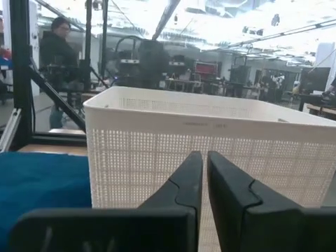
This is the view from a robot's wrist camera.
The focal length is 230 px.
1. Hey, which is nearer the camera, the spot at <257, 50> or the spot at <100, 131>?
The spot at <100, 131> is nearer.
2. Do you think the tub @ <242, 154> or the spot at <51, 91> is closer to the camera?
The tub @ <242, 154> sits closer.
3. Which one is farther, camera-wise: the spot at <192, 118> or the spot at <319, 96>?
The spot at <319, 96> lies farther out.
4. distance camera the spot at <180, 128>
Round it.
It's 26 cm away.
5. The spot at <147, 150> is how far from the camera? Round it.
The camera is 27 cm from the spot at <147, 150>.
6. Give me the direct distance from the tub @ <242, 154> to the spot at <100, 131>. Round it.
That's roughly 17 cm.
